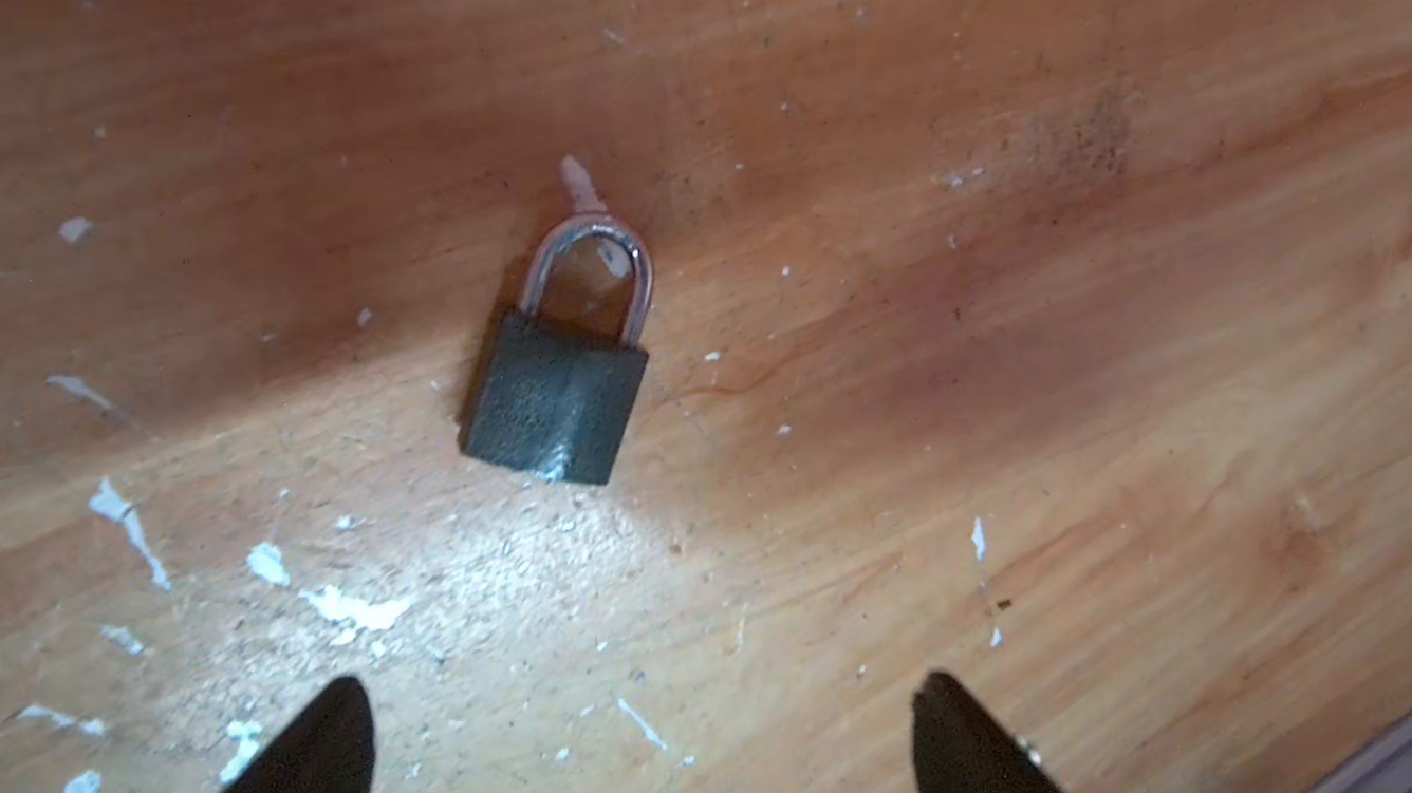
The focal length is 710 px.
> I'm about to grab the dark grey padlock at (561, 394). How wide is it? Measure in m. Answer in JSON.
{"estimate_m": 0.031}
> Depth comparison between the dark grey padlock at (561, 394) and the wooden table at (1144, 356): which is farther? Answer in JSON.
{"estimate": "wooden table"}
> how big is the dark grey padlock at (561, 394) lengthwise
Measure in m. Answer in JSON.
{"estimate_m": 0.051}
